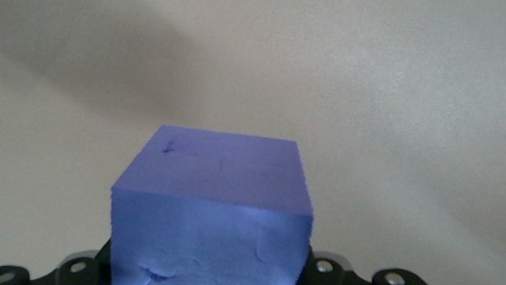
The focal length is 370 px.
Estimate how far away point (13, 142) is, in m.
0.28
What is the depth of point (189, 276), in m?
0.11
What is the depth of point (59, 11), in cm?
25.1
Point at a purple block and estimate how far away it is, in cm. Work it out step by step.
Position in the image: (212, 217)
Opposite edges: (113, 227), (311, 227)
Size in pixels = 311 − 113 = 198 px
True size ≈ 5.8 cm
Depth = focal length × true size / size in pixels = 370 × 5.8 / 198 = 10.8 cm
